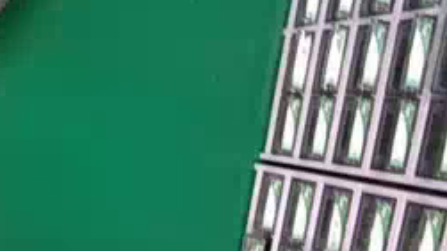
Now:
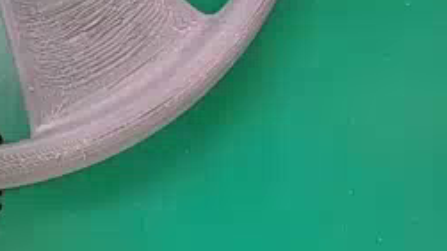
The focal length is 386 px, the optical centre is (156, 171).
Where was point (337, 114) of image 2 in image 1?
[87, 51]
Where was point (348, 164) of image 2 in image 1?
[94, 84]
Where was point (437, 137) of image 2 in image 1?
[154, 70]
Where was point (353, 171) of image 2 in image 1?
[98, 89]
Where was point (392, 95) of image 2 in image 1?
[125, 40]
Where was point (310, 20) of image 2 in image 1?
out of view
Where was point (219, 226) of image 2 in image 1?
[4, 121]
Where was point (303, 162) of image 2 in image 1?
[63, 81]
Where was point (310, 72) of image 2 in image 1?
[68, 20]
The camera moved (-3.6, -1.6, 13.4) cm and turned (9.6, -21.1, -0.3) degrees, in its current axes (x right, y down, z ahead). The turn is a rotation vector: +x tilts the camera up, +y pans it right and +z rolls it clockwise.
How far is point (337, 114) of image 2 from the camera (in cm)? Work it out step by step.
In image 1: (87, 51)
Lens distortion: small
Without the rotation = (87, 51) rotated by (-9.6, 21.1, 0.3) degrees = (231, 119)
Parallax in x = 231 − 337 = -106 px
Pixels from centre = 231 − 156 = 75 px
Depth = (focal length × move right − pixels from centre × move ahead) / parallax = (386 × (-3.6) − 75 × 13.4) / (-106) = (-1389.6 − 1005) / (-106) = -2394.6 / (-106) = 22.6 cm
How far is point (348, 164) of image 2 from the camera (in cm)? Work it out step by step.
In image 1: (94, 84)
Lens distortion: small
Without the rotation = (94, 84) rotated by (-9.6, 21.1, 0.3) degrees = (238, 150)
Parallax in x = 238 − 348 = -110 px
Pixels from centre = 238 − 156 = 82 px
Depth = (focal length × move right − pixels from centre × move ahead) / parallax = (386 × (-3.6) − 82 × 13.4) / (-110) = (-1389.6 − 1098.8) / (-110) = -2488.4 / (-110) = 22.6 cm
